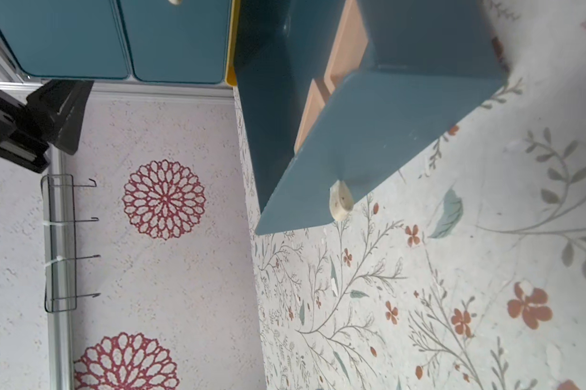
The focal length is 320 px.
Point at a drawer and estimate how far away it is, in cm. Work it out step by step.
Position in the image: (177, 36)
Opposite edges: (123, 18), (229, 18)
Span in the image = 229 − 123 = 106 px
Actual span ≈ 7.1 cm
Distance from the camera = focal length × actual span / span in the image = 320 × 7.1 / 106 = 21.4 cm
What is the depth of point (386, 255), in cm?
21.1
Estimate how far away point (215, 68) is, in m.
0.27
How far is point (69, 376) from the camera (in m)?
0.59
